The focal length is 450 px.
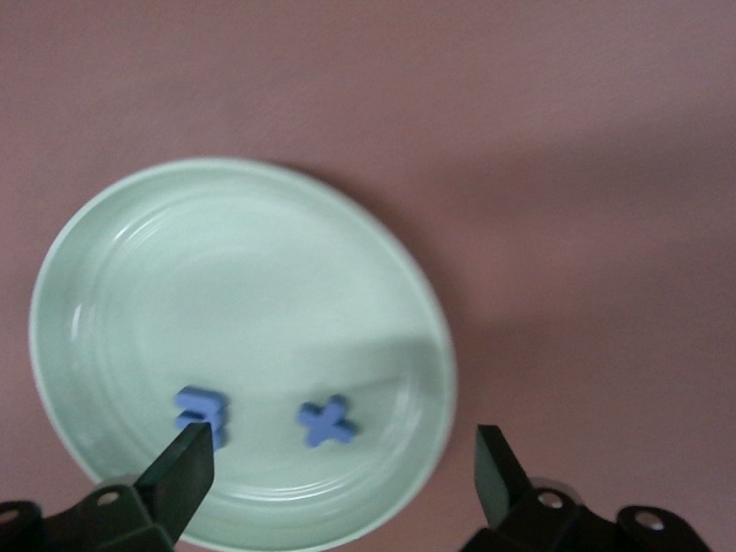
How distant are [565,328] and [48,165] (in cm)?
26.0

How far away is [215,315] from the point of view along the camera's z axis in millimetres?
221

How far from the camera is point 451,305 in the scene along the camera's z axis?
0.695 feet

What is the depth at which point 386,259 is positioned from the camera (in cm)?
19.1

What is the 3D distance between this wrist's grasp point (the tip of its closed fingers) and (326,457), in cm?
7.7

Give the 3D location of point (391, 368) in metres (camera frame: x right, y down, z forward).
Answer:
(0.010, 0.042, 0.216)

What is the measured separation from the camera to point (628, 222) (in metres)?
0.195

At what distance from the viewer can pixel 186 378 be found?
232 mm

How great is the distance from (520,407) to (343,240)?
0.121 metres

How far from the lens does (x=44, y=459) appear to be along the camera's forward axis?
262mm

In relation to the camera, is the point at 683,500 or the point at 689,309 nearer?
the point at 689,309

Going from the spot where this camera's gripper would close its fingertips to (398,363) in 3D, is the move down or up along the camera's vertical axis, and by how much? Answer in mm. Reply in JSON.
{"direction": "up", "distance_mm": 22}

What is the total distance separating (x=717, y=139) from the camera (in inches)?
7.22

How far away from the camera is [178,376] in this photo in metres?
0.232

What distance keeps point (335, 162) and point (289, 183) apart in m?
0.029

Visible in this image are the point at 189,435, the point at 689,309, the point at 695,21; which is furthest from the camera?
the point at 689,309

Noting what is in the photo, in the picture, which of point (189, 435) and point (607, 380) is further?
point (607, 380)

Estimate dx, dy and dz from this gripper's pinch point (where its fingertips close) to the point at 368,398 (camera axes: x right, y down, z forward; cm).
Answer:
(0.9, -0.4, 5.8)

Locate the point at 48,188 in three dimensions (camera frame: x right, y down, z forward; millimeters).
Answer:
(-159, -46, 217)

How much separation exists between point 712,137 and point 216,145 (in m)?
0.214

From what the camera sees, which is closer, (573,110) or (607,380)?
(573,110)

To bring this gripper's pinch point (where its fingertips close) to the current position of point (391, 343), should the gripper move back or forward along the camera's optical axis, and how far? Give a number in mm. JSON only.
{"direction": "forward", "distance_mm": 48}

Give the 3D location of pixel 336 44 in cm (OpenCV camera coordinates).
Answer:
(-1.5, -10.0, 18.8)

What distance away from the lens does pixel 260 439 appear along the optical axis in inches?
9.34

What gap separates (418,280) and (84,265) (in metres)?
0.158

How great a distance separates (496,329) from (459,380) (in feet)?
0.104

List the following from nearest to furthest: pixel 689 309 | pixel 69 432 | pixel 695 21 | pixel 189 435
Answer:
pixel 189 435 → pixel 695 21 → pixel 689 309 → pixel 69 432
